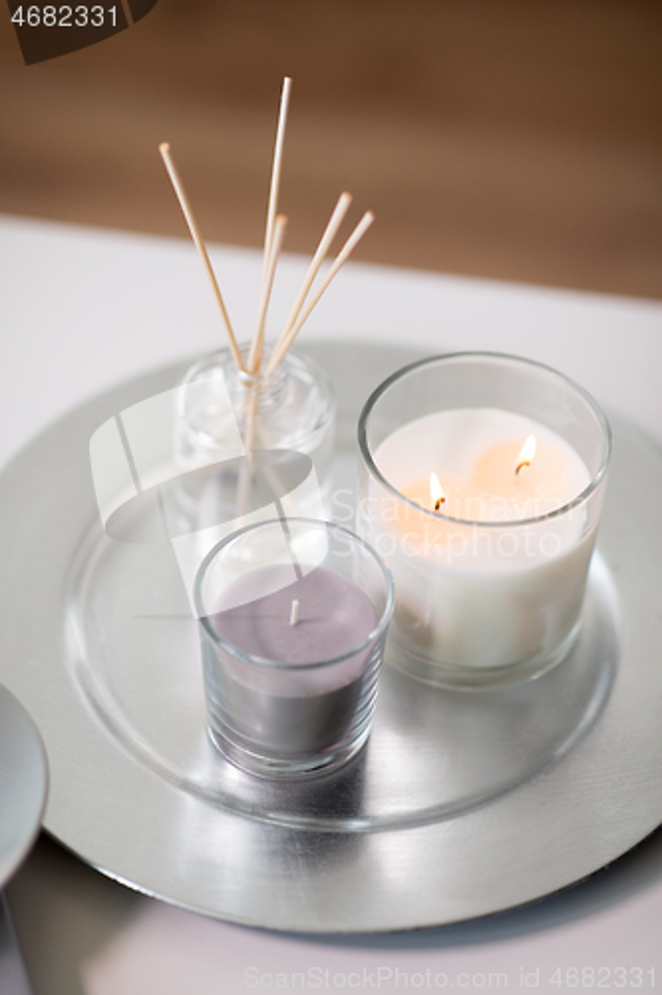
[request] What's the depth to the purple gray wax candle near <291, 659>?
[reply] It's 59.9 cm away.
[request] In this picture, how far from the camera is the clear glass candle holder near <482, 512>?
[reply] 65.6 cm or so.
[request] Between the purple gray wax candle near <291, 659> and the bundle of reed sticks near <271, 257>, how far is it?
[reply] Looks like 16.8 cm.
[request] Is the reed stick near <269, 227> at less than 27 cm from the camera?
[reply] no
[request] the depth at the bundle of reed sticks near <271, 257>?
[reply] The bundle of reed sticks near <271, 257> sits about 65.4 cm away.
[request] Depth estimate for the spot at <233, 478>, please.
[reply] The depth is 73.4 cm.
